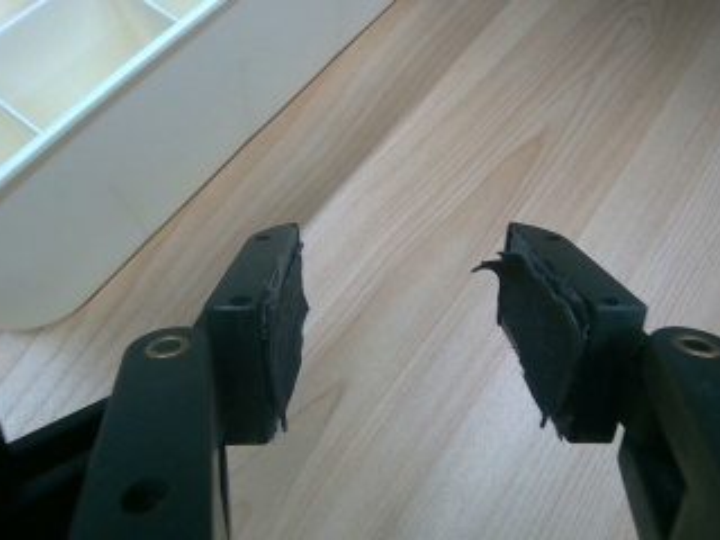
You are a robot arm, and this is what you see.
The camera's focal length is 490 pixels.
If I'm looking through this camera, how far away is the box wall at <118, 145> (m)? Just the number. 0.135
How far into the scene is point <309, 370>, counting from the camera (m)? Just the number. 0.175
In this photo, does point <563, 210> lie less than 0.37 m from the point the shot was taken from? yes
